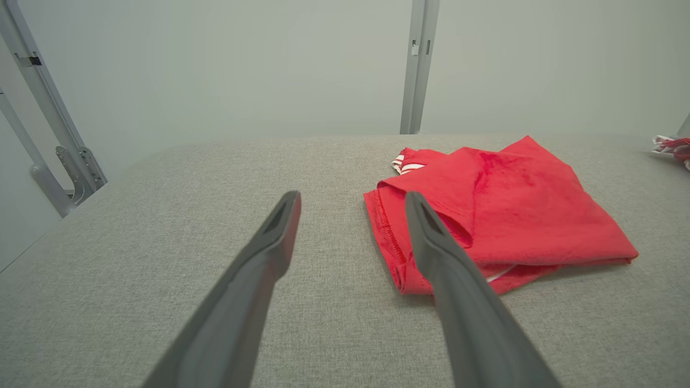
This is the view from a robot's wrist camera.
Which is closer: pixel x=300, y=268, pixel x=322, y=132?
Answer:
Pixel x=300, y=268 is closer.
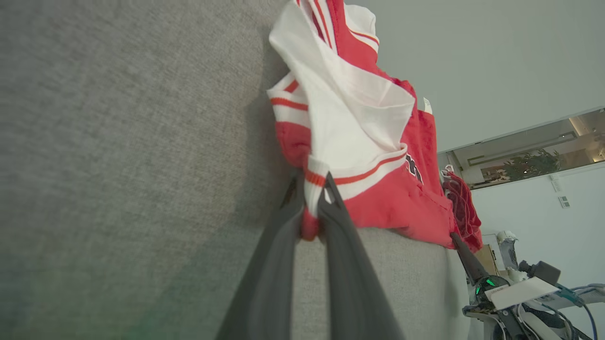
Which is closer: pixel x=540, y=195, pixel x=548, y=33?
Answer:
Pixel x=548, y=33 is closer.
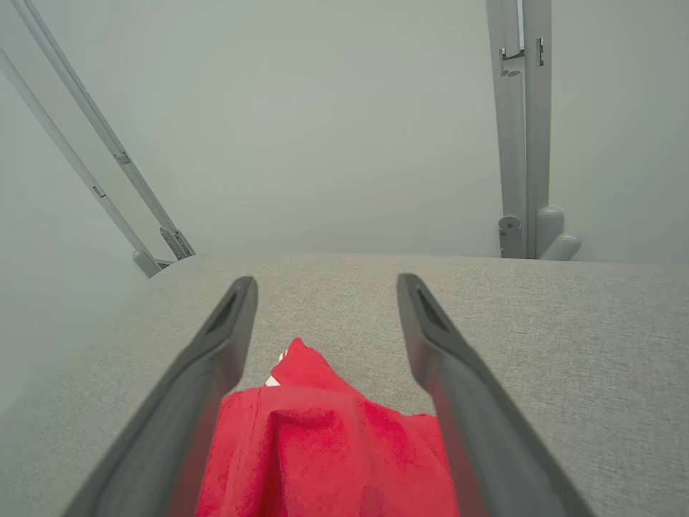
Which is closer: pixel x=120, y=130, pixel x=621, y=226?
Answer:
Pixel x=621, y=226 is closer.
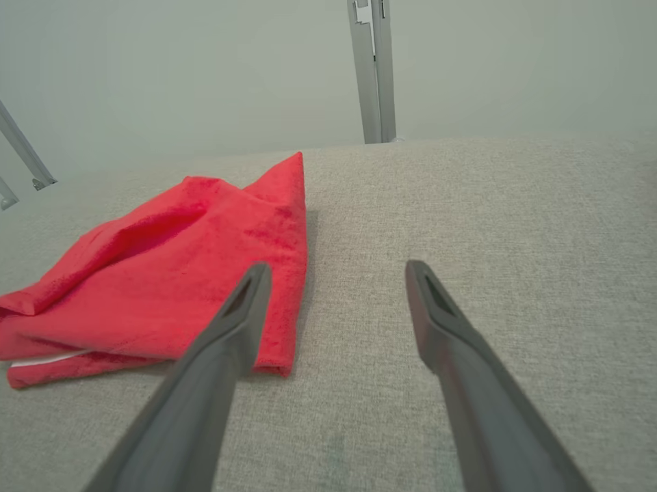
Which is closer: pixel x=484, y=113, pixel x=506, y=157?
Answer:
Pixel x=506, y=157 is closer.
